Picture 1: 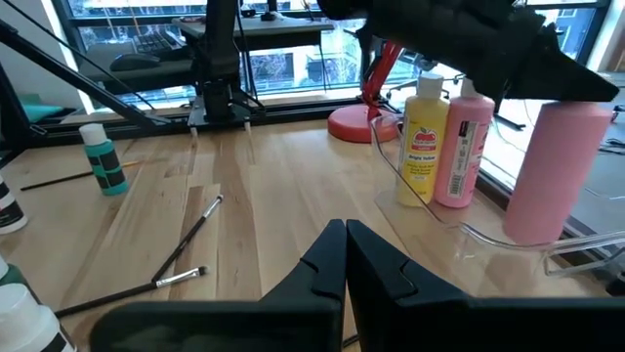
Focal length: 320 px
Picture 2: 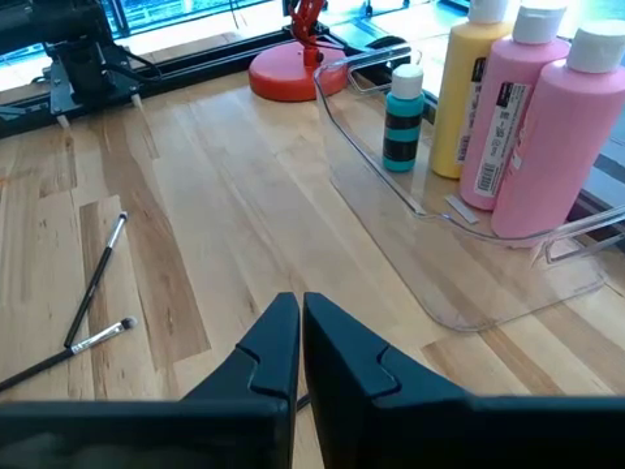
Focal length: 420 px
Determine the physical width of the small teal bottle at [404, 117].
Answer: 3.2 centimeters
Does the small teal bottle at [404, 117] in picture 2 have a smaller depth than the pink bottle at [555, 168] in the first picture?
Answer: no
